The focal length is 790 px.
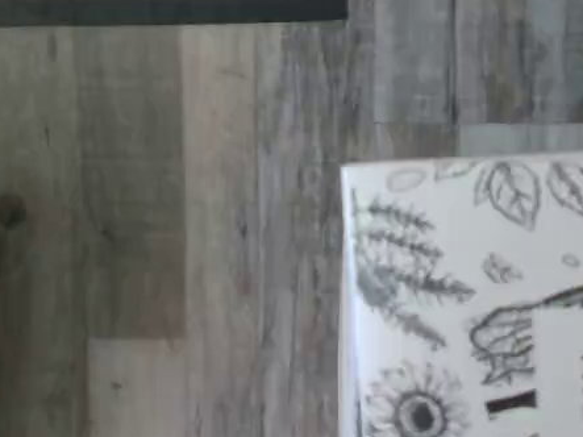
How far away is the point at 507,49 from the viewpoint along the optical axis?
472 mm

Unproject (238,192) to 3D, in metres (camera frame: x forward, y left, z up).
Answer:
(0.500, 0.033, 0.016)

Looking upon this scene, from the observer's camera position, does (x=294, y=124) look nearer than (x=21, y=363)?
Yes

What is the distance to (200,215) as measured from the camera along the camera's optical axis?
50.5 cm

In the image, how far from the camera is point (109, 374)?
526mm

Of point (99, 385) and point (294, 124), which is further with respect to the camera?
point (99, 385)

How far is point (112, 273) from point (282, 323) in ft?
0.37

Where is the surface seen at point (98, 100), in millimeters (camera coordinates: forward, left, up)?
(499, 120, 73)

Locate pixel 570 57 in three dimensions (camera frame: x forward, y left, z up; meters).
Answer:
(0.470, -0.168, 0.097)

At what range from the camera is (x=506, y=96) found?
1.563ft

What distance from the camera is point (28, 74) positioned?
500 mm

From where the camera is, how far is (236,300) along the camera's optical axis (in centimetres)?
51.1

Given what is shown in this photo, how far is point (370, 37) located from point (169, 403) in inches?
10.51

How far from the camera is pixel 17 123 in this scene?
50.5 centimetres

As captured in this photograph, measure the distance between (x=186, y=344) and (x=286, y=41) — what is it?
203 millimetres

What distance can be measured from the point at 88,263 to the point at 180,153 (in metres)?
0.09

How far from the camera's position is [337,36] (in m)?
0.48

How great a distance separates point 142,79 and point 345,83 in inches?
4.93

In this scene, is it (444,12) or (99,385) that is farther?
(99,385)

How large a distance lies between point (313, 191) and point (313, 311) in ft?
0.25

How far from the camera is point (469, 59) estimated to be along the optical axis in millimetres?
475
